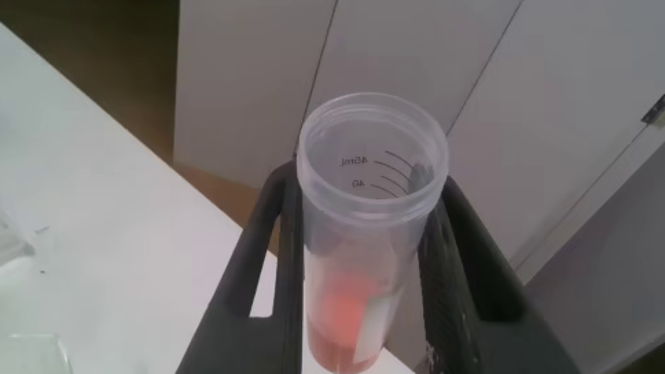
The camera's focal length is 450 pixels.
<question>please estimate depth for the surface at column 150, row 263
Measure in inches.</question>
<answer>It's roughly 16.1 inches from the lens.</answer>
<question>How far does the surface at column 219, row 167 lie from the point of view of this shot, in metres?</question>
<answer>1.537 metres.</answer>
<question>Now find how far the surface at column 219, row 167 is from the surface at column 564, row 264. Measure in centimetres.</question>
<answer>About 108.3 centimetres apart.</answer>
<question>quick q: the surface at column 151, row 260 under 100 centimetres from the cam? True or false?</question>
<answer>true</answer>
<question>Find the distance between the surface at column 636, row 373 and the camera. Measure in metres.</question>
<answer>1.364 metres, roughly.</answer>
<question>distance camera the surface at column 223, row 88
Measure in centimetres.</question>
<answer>Around 132.7 centimetres.</answer>
